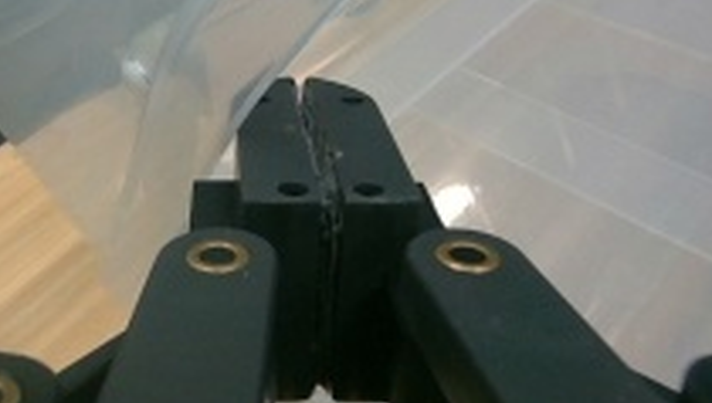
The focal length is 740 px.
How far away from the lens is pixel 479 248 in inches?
3.24

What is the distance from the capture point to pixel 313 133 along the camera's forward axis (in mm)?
107

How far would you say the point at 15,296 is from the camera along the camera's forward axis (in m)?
0.351

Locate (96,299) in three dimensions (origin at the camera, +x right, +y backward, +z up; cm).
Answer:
(-12.7, -34.8, -4.8)

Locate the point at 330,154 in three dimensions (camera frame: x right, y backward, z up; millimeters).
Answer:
(-4, -98, 6)

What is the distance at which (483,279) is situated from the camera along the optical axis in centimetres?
7.7

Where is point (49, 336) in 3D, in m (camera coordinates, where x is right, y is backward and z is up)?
(-0.145, -0.335, -0.064)

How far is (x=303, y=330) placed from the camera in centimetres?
9.1

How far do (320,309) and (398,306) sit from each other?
0.042 feet

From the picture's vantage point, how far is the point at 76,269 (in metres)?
0.360

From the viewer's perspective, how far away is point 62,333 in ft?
1.102

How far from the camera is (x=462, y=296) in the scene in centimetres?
7.4

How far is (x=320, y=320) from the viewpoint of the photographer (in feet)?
0.304
